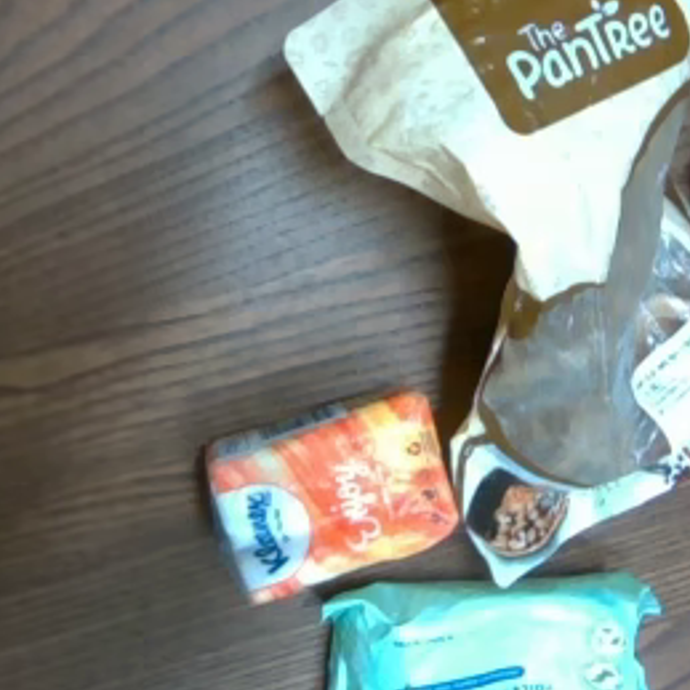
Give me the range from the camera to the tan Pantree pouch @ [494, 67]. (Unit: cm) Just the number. 24
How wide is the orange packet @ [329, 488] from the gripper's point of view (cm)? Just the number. 5
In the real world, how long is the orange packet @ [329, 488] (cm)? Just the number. 8
